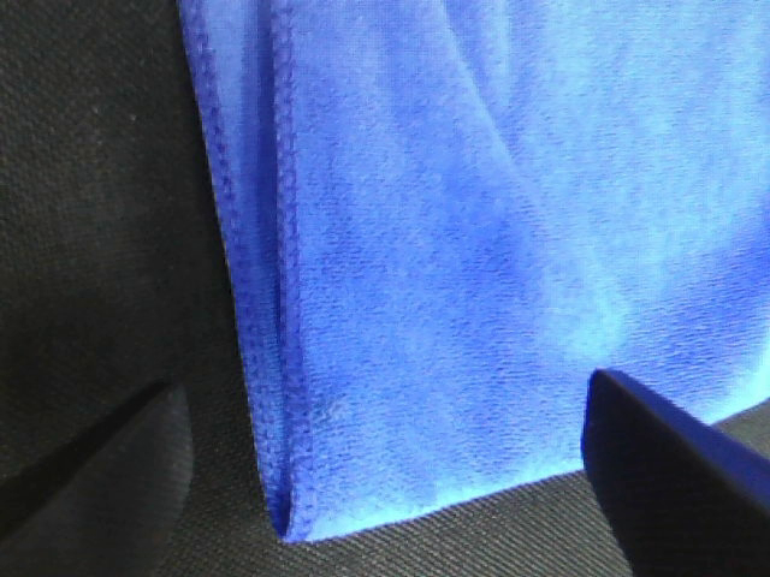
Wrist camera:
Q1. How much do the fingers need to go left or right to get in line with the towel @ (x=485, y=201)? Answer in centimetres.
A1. Probably 2.8 cm to the right.

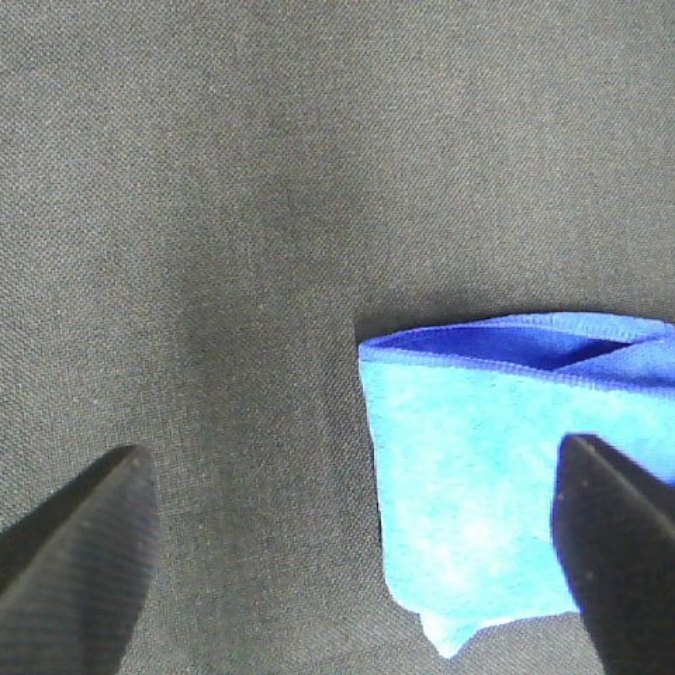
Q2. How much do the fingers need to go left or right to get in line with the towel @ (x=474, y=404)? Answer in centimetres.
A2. Probably 5.4 cm to the right.

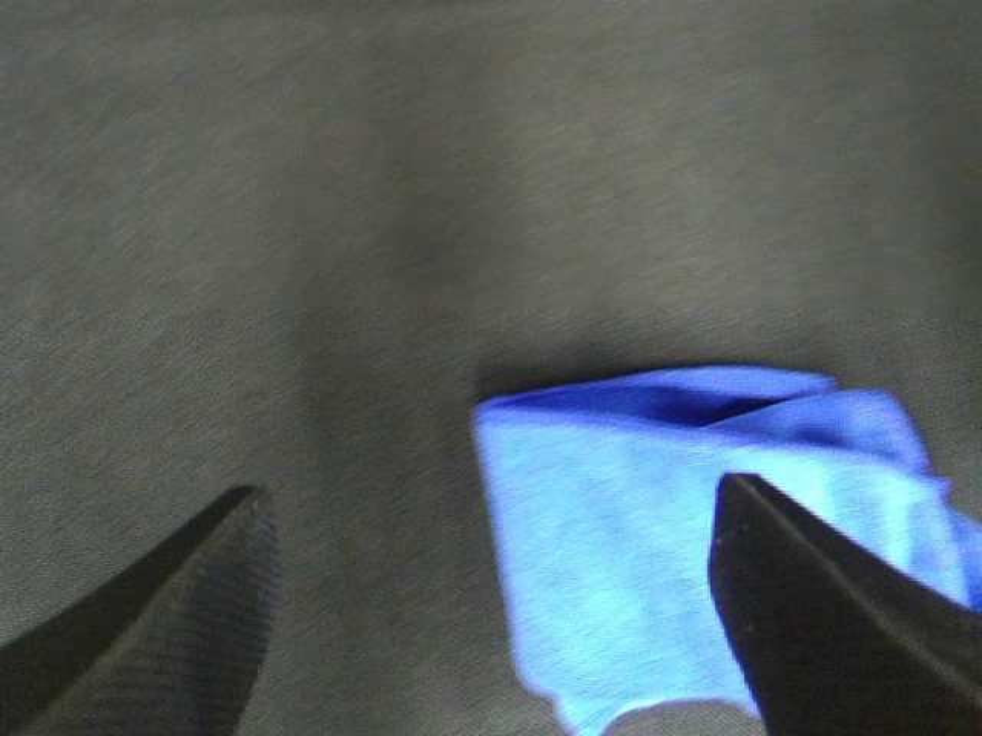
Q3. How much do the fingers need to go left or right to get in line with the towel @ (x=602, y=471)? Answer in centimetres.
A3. Probably 4.8 cm to the right.

